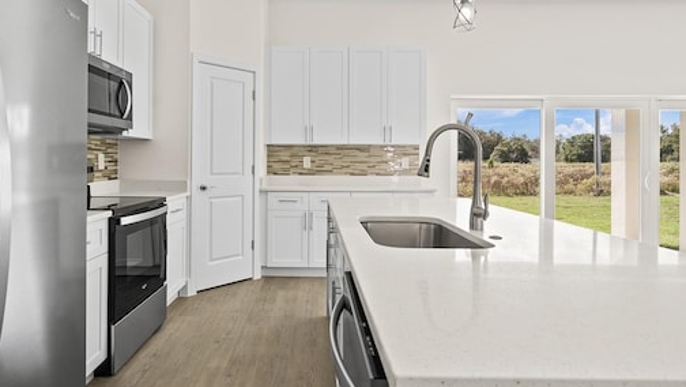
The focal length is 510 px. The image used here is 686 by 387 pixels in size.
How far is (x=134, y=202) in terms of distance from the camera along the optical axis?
2752 mm

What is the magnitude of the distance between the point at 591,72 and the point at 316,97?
2860 millimetres

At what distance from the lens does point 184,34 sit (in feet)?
12.9

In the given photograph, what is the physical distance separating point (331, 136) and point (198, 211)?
5.17 feet

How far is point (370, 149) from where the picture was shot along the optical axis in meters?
5.20

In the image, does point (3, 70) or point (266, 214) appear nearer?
point (3, 70)

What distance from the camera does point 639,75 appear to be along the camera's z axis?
5374 mm

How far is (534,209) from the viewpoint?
217 inches

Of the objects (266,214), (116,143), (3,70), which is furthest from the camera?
(266,214)

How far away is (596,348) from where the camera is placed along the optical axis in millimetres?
641

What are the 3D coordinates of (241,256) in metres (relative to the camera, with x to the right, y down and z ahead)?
(-0.90, 0.56, 4.42)

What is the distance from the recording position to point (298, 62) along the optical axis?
4.88 meters

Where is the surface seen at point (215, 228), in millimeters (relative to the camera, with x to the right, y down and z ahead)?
(-1060, 287, 4152)

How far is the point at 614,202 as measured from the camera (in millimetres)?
5588

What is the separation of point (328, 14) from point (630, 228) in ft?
12.8

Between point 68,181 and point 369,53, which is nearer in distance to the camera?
point 68,181

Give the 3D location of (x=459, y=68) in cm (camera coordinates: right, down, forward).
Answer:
(119, -129, 527)

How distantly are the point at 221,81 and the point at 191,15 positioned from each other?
566mm

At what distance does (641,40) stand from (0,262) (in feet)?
19.6

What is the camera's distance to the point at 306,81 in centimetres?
489

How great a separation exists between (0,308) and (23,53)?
2.10 feet

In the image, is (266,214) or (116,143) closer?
(116,143)

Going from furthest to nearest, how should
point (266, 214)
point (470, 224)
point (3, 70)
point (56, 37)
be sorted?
1. point (266, 214)
2. point (470, 224)
3. point (56, 37)
4. point (3, 70)
